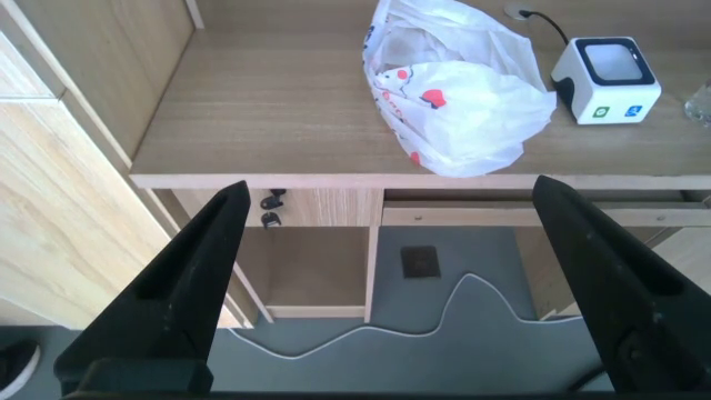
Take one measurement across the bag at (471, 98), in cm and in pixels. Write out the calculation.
True size ~ 24.0 cm
Edge pixels: (365, 45), (538, 132)
Size in the image = sqrt((538 - 365)**2 + (132 - 45)**2) = 194 px
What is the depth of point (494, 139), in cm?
40.1
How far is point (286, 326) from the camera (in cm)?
100.6
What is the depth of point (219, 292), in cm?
10.3
